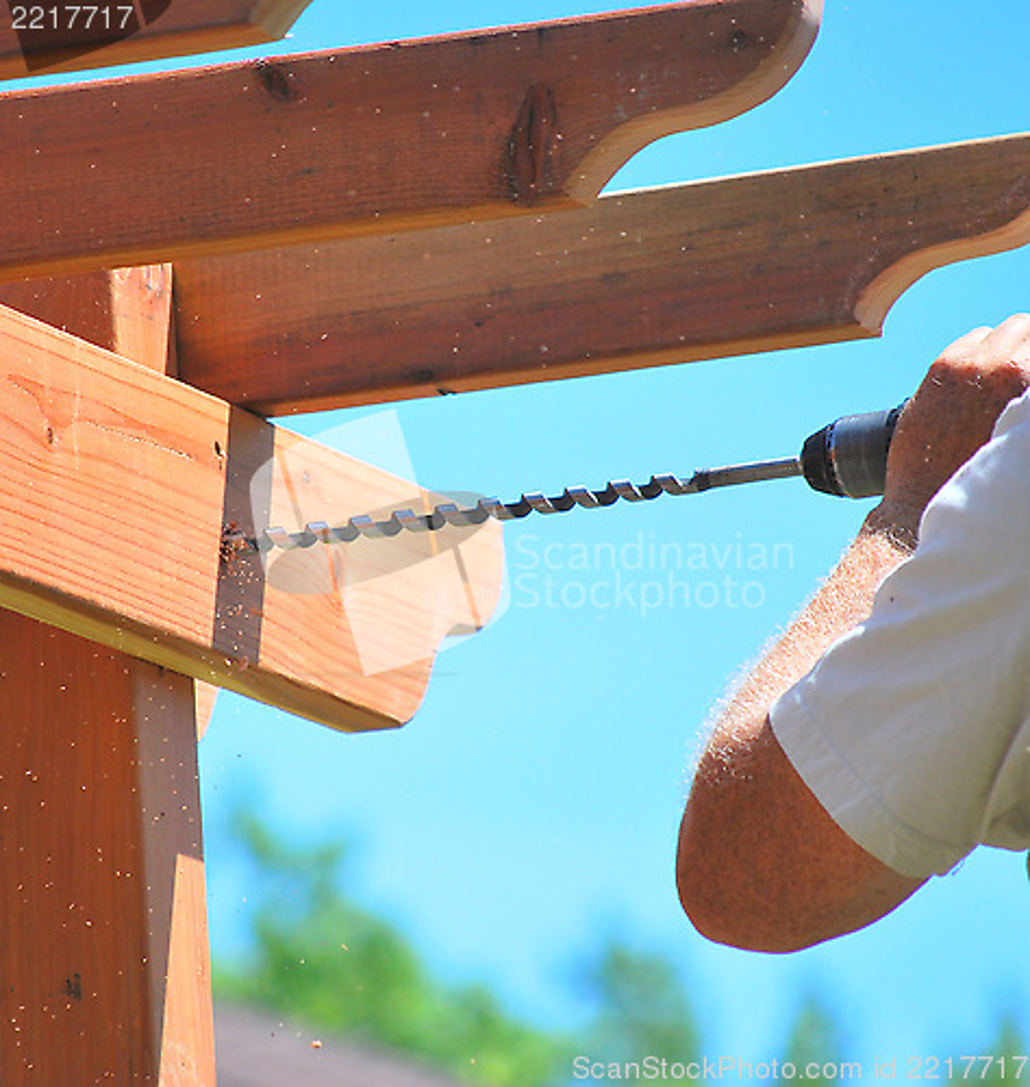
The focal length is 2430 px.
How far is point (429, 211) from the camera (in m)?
1.194
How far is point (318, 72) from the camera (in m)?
1.217
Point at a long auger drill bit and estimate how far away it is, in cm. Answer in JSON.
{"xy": [820, 464], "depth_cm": 137.0}
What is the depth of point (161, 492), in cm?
151.1
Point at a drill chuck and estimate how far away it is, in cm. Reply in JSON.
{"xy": [850, 455], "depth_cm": 135.7}
